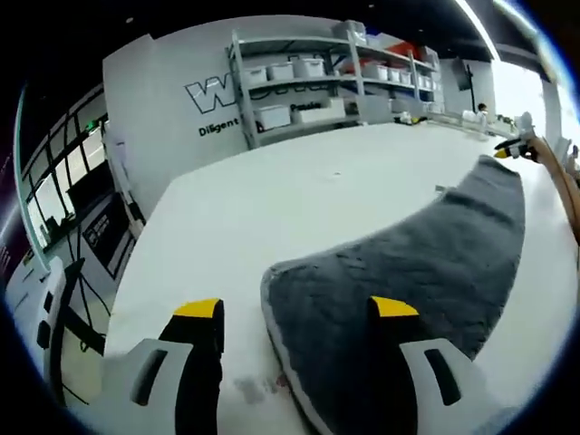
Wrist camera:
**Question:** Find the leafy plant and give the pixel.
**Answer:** No leafy plant visible.

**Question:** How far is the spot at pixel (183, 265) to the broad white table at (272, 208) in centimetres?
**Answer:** Approximately 17.5 cm.

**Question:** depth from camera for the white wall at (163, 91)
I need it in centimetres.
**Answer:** Approximately 155.9 cm.

